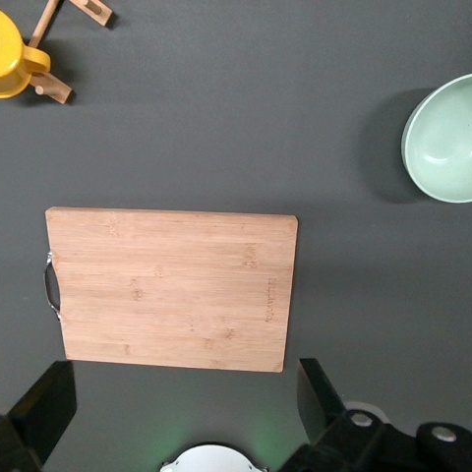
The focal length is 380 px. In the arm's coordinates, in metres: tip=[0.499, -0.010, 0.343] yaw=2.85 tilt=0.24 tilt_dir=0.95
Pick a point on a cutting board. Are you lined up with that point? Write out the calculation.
Cutting board: at (181, 289)
Where the gripper would land: (224, 204)
Offset right in the image ~ -0.059 m
Offset up in the image ~ -0.119 m
Image right, in the arm's axes = (cos(yaw), sin(yaw)) = (cos(2.85), sin(2.85)) = (-0.958, 0.287)
Image up, in the arm's axes = (-sin(yaw), cos(yaw)) = (-0.287, -0.958)
Move = offset right * image right + offset up * image up = -0.059 * (-0.958, 0.287) + (-0.119) * (-0.287, -0.958) = (0.091, 0.097) m
Goal = tip + move = (0.499, -0.010) + (0.091, 0.097) = (0.590, 0.087) m
Length of the move = sqrt(0.091**2 + 0.097**2) = 0.133 m
Lined up (within 0.02 m)? 0.133 >= 0.02, so no
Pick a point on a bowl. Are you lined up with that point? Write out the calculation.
Bowl: at (462, 135)
Where the gripper would land: (224, 204)
Offset right in the image ~ 0.279 m
Offset up in the image ~ 0.084 m
Image right, in the arm's axes = (cos(yaw), sin(yaw)) = (cos(2.85), sin(2.85)) = (-0.958, 0.287)
Image up, in the arm's axes = (-sin(yaw), cos(yaw)) = (-0.287, -0.958)
Move = offset right * image right + offset up * image up = 0.279 * (-0.958, 0.287) + 0.084 * (-0.287, -0.958) = (-0.291, 0.000) m
Goal = tip + move = (0.499, -0.010) + (-0.291, 0.000) = (0.208, -0.010) m
Length of the move = sqrt((-0.291)**2 + 0.000**2) = 0.291 m
Lined up (within 0.02 m)? 0.291 >= 0.02, so no
